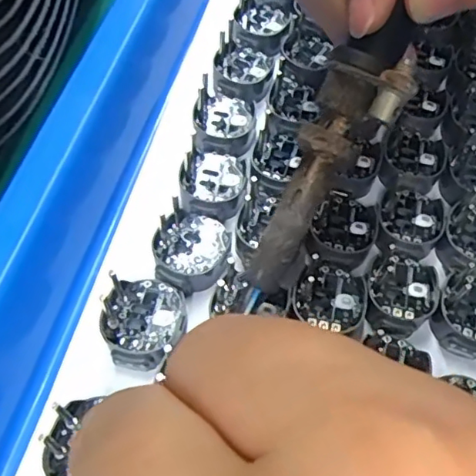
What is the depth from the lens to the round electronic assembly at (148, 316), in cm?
18.6
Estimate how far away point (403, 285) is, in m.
0.197
